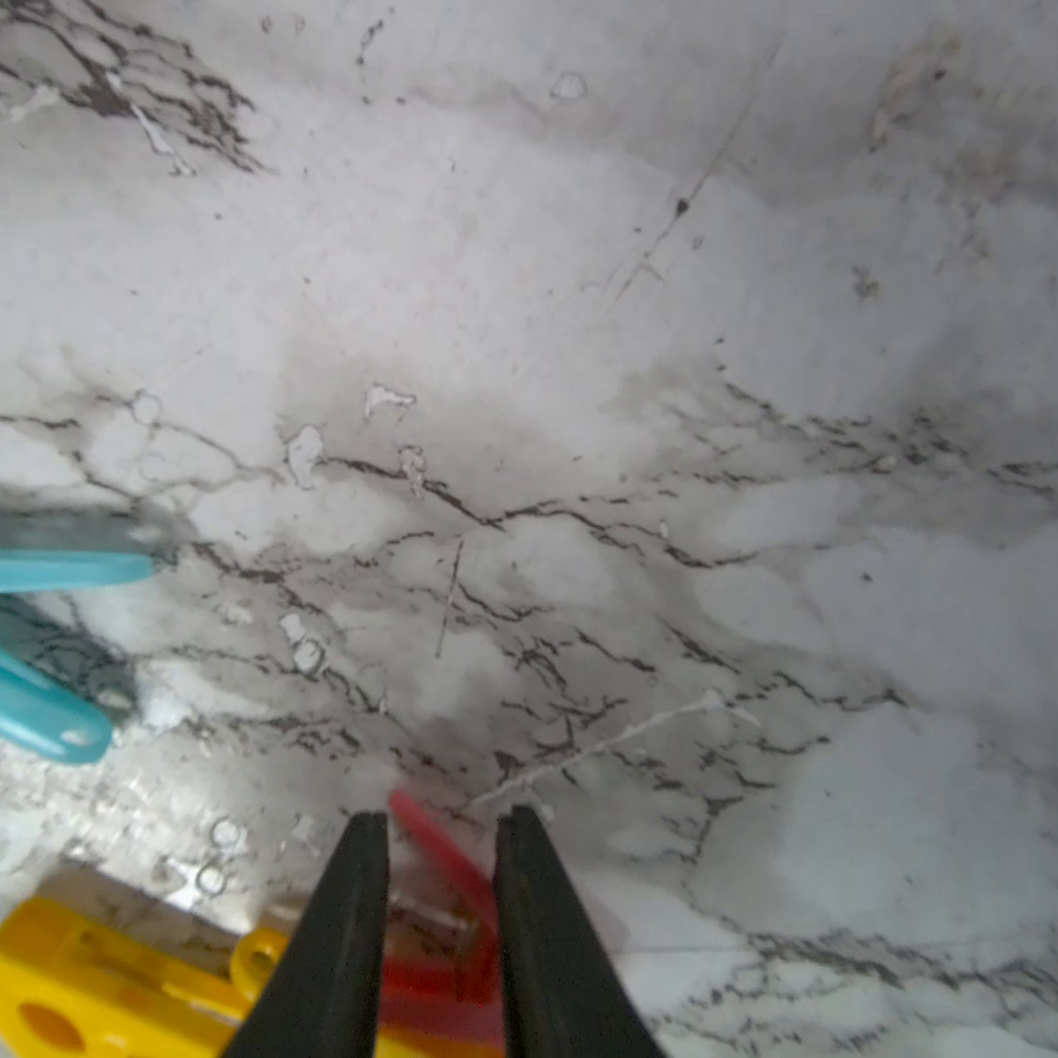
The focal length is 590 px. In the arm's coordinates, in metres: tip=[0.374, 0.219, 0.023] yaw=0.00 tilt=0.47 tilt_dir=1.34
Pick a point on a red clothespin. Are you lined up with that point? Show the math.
Red clothespin: at (442, 861)
Spot straight below the gripper: (438, 816)
Gap right in the image ≈ 0.000 m
Gap up in the image ≈ -0.008 m
Image right, in the arm's axes = (cos(yaw), sin(yaw)) = (cos(0.00), sin(0.00)) = (1.000, 0.000)
Image up, in the arm's axes = (-sin(yaw), cos(yaw)) = (0.000, 1.000)
Move = gap right × image right + gap up × image up = 0.000 × (1.000, 0.000) + (-0.008) × (0.000, 1.000) = (0.000, -0.008) m
Target = tip + move = (0.374, 0.219) + (0.000, -0.008) = (0.374, 0.211) m
Distance to move = √(0.000² + (-0.008)²) = 0.008 m
Lined up (within 0.02 m)? 0.008 < 0.02, so yes
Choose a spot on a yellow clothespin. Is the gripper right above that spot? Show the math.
Yellow clothespin: at (94, 988)
Spot straight below the gripper: (438, 816)
Gap right in the image ≈ -0.055 m
Gap up in the image ≈ -0.019 m
Image right, in the arm's axes = (cos(yaw), sin(yaw)) = (cos(0.00), sin(0.00)) = (1.000, 0.000)
Image up, in the arm's axes = (-sin(yaw), cos(yaw)) = (0.000, 1.000)
Move = gap right × image right + gap up × image up = -0.055 × (1.000, 0.000) + (-0.019) × (0.000, 1.000) = (-0.055, -0.019) m
Target = tip + move = (0.374, 0.219) + (-0.055, -0.019) = (0.319, 0.200) m
Distance to move = √((-0.055)² + (-0.019)²) = 0.058 m
Lined up (within 0.02 m)? 0.058 ≥ 0.02, so no
